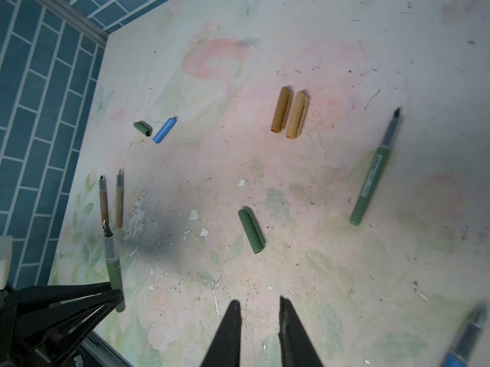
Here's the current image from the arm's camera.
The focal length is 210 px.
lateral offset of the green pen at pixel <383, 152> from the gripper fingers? 13.3 centimeters to the right
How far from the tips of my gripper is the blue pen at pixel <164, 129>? 38.9 centimeters
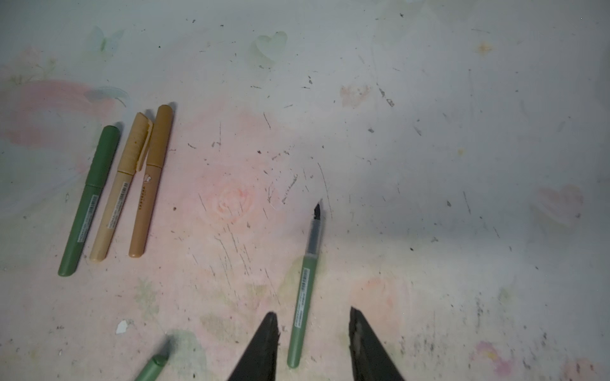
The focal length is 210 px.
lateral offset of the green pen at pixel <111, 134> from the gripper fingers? 19.6 centimeters to the left
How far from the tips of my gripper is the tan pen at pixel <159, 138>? 21.3 centimeters
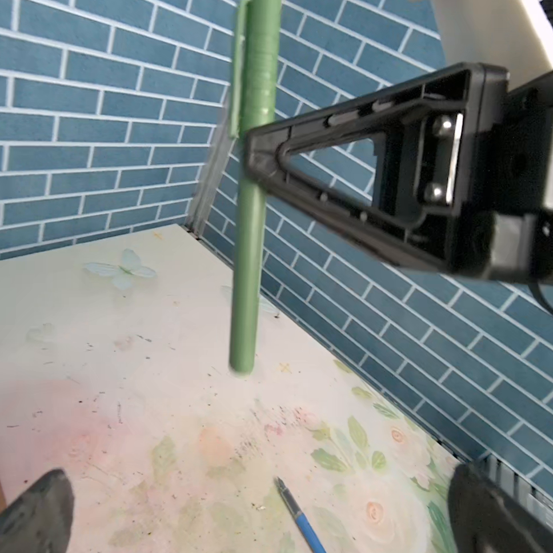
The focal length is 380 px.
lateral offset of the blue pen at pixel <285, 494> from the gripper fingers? 3.8 centimeters to the right
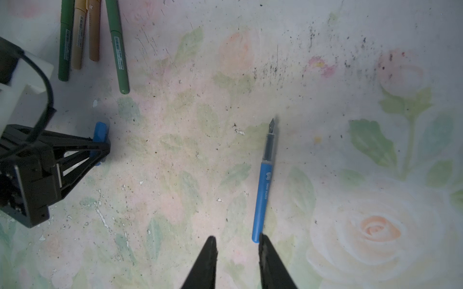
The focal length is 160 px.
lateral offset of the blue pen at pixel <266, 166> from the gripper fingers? 3.4 centimeters to the right
